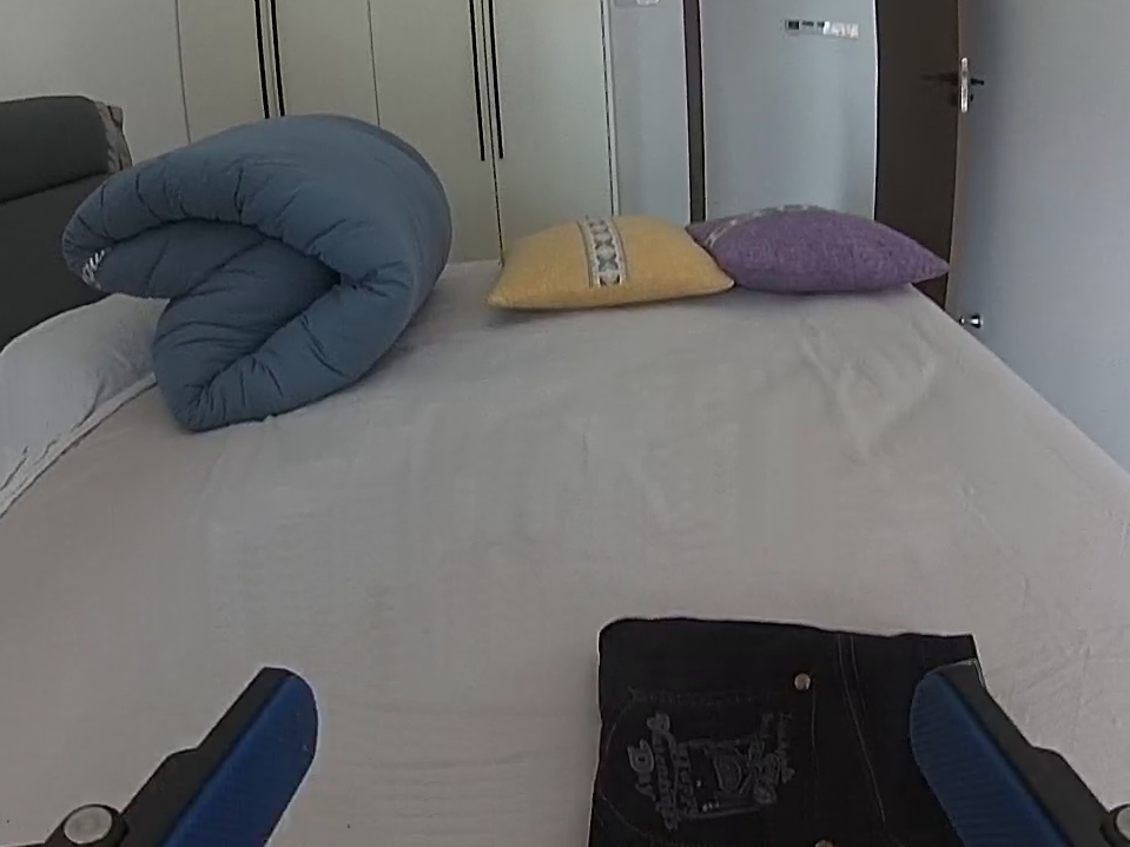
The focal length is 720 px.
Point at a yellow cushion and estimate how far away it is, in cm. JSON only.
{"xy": [600, 262], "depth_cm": 131.1}
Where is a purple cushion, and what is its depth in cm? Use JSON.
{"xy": [784, 246], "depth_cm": 128.2}
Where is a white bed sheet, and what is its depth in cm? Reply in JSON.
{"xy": [430, 538], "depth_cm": 69.1}
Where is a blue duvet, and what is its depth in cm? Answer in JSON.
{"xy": [292, 240], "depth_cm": 92.2}
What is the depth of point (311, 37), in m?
2.291
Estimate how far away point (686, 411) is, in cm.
90.5
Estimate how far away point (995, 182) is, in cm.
215.6
